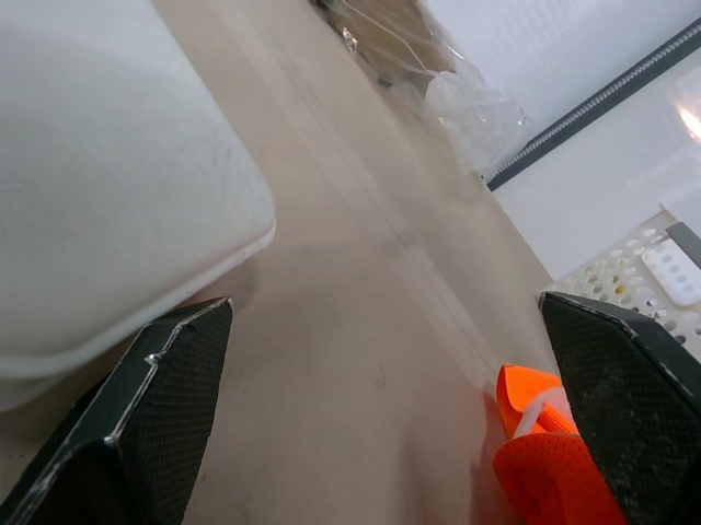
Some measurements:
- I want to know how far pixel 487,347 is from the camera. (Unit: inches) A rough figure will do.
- Somewhere near 10 inches.
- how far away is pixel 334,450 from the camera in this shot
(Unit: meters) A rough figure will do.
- 0.11 meters.
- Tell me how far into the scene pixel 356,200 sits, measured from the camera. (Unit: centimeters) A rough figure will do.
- Roughly 22 centimeters from the viewpoint.
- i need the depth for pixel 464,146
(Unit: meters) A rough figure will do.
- About 0.41 meters from the camera.
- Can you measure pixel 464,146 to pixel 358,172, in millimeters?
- It comes to 203 millimeters.
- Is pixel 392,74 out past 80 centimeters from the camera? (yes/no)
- No
